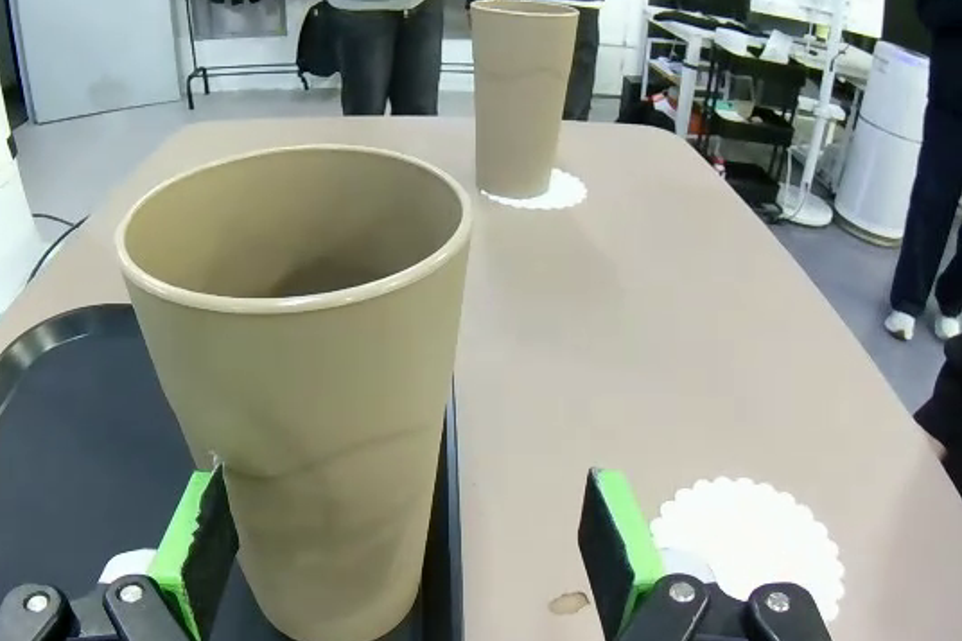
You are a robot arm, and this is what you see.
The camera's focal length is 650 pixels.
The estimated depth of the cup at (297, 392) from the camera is 13.1 centimeters.
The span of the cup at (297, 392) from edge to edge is 7.1 centimeters.
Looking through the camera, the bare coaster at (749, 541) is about 24.6 centimeters away.
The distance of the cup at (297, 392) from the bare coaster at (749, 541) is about 22.9 centimeters.
